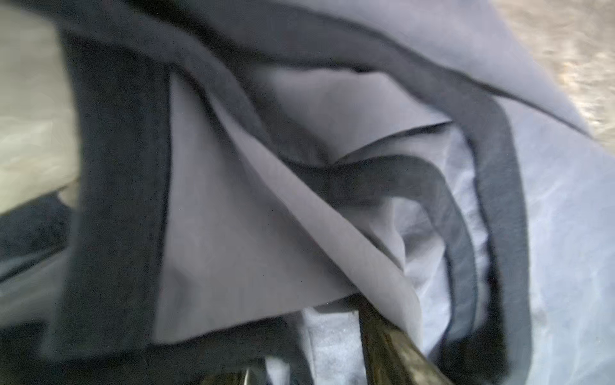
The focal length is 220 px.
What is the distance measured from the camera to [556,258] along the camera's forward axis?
0.396 feet

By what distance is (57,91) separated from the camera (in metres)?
0.070

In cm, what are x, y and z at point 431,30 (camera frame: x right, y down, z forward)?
(4.9, -5.7, 8.4)

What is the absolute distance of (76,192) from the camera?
0.076 meters

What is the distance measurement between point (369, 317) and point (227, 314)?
52 millimetres

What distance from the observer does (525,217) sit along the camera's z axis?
0.105m

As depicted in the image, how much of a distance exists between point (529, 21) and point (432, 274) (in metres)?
0.114

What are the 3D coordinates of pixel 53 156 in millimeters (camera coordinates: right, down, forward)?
(-85, -9, 72)

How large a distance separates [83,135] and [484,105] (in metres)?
0.154

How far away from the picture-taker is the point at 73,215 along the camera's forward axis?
7.3 cm

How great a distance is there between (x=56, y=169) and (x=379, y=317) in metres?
0.123

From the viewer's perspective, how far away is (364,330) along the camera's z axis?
3.28 inches

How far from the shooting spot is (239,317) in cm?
7.7

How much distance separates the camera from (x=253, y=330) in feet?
0.259

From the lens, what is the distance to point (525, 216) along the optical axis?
0.344 ft

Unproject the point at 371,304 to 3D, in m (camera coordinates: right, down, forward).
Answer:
(0.026, 0.044, 0.086)
